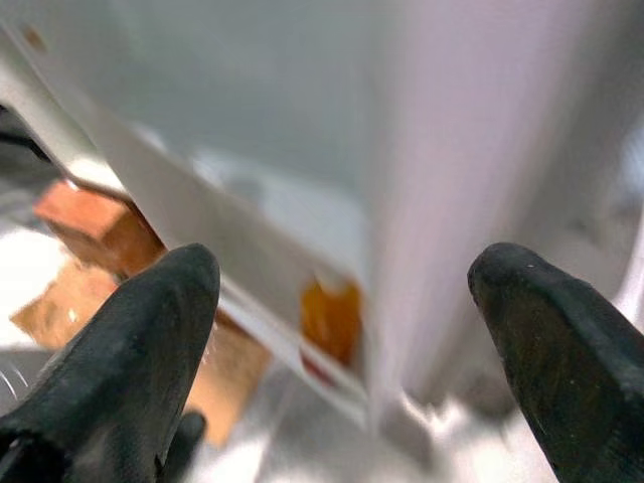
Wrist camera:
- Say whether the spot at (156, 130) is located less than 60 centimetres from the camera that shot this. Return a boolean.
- true
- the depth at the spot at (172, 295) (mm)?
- roughly 75 millimetres
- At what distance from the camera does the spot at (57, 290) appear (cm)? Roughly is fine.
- roughly 89 centimetres
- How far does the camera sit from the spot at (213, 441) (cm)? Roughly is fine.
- roughly 77 centimetres
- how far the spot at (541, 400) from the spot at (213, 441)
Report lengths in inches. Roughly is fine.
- roughly 33 inches
